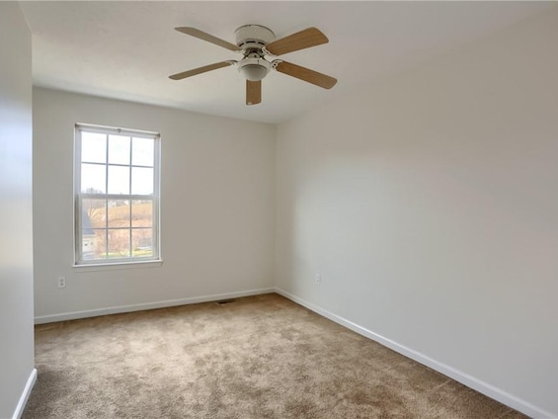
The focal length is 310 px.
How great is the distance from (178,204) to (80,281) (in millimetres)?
1382

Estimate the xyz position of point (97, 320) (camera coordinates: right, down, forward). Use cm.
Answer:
(-201, 123, 349)

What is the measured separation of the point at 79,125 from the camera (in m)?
3.58

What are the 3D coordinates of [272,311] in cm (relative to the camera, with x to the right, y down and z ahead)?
(-8, 125, 385)

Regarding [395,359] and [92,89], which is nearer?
[395,359]

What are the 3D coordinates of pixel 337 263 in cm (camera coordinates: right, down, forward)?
(66, 61, 354)

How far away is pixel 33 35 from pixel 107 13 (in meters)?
0.74

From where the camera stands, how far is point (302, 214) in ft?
13.6

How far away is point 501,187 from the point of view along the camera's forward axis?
209 cm

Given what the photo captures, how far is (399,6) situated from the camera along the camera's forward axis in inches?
73.3

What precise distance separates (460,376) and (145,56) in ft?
11.3

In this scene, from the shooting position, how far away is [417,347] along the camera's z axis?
265cm

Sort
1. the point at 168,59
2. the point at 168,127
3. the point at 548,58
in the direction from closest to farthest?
the point at 548,58 → the point at 168,59 → the point at 168,127

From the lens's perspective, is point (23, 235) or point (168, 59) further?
point (168, 59)

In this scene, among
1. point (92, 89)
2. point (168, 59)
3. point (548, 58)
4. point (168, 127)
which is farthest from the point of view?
point (168, 127)

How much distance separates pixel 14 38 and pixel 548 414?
151 inches

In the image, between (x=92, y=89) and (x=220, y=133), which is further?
(x=220, y=133)

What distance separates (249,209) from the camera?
15.0ft

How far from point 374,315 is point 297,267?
138cm

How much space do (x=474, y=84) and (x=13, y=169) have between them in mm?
3042

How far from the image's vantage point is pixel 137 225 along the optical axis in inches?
155

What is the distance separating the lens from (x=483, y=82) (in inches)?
86.2

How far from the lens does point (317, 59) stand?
2559 millimetres
